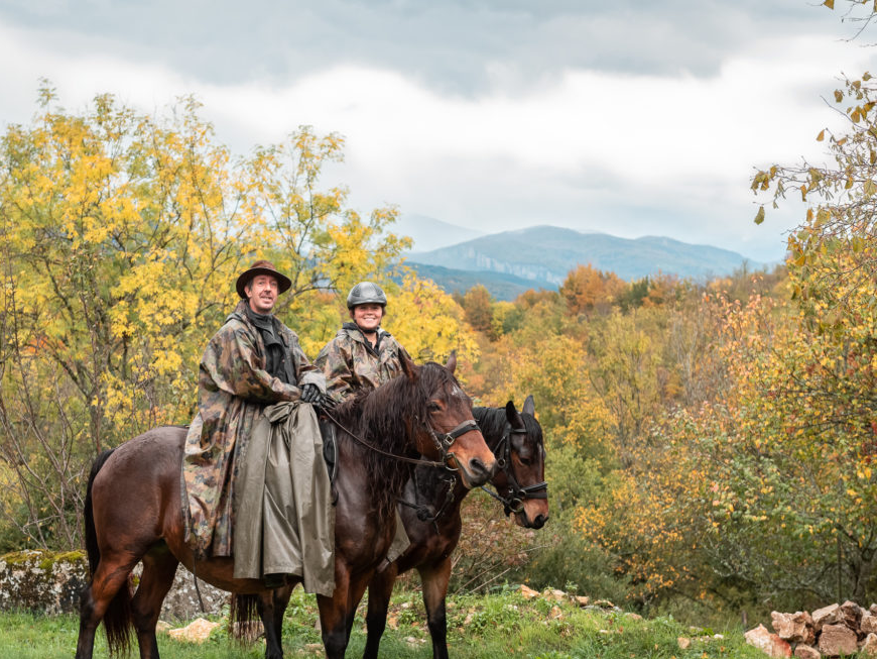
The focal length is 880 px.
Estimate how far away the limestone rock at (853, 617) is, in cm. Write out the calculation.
Endpoints: (854, 601), (854, 630)
Real size ≈ 29.2 cm
Size in pixels = 630 - 601 = 29 px
Depth = focal length × real size / size in pixels = 880 × 29.2 / 29 = 886.1 cm
